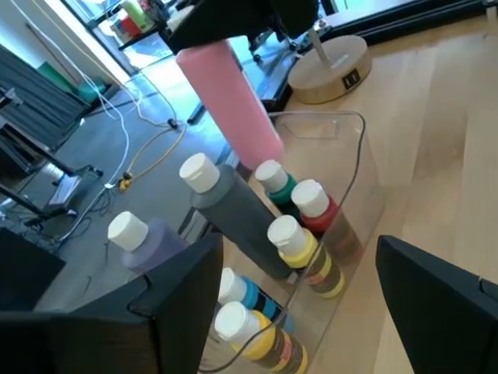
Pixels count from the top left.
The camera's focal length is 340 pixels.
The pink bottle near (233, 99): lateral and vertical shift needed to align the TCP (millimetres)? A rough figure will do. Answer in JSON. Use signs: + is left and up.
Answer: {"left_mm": 41, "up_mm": 29}
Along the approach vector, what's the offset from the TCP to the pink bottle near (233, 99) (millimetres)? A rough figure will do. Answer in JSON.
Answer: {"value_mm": 214}
